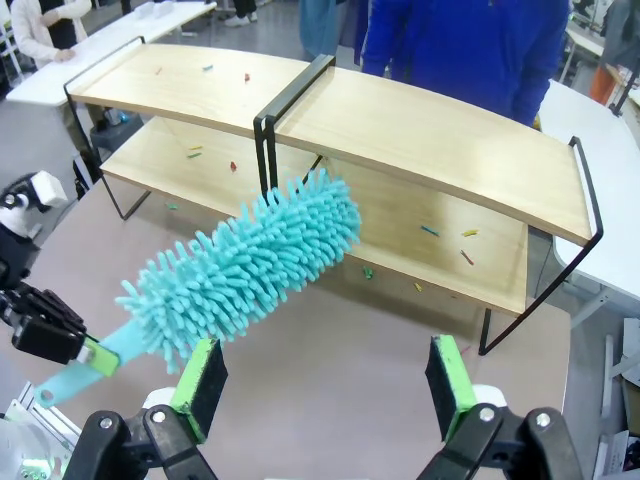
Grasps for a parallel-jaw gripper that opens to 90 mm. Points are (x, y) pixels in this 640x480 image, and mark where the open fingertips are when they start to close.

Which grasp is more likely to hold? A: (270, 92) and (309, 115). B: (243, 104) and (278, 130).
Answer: A

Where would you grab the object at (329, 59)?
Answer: [[276, 90], [320, 95]]

